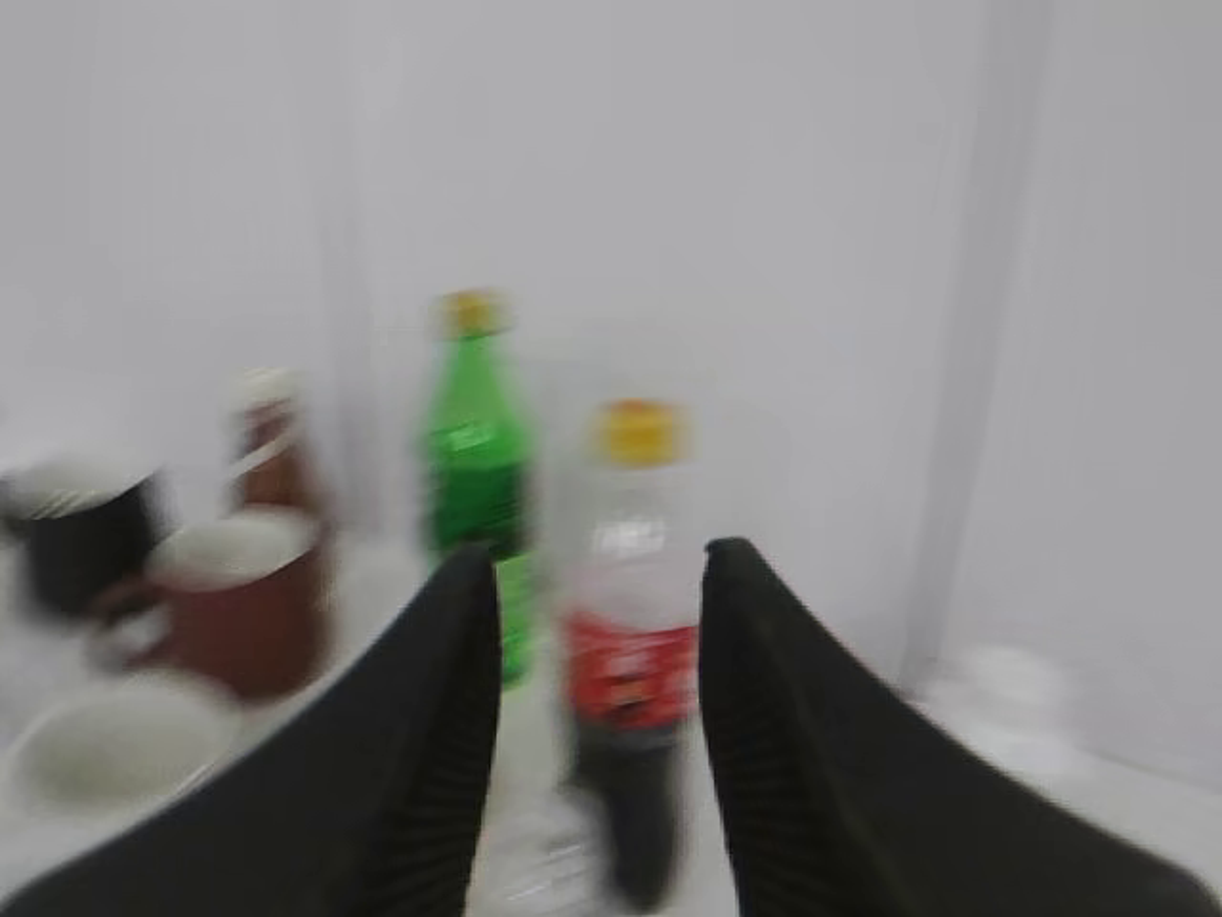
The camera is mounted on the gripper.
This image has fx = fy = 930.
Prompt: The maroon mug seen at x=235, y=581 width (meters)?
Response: 0.079 m.

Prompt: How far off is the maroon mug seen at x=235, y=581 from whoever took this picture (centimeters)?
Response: 46.9 cm.

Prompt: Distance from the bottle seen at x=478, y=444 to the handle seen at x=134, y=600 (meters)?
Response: 0.242 m.

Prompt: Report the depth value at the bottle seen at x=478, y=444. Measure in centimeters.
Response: 45.4 cm.

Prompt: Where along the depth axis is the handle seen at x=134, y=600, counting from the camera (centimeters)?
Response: 53.9 cm.

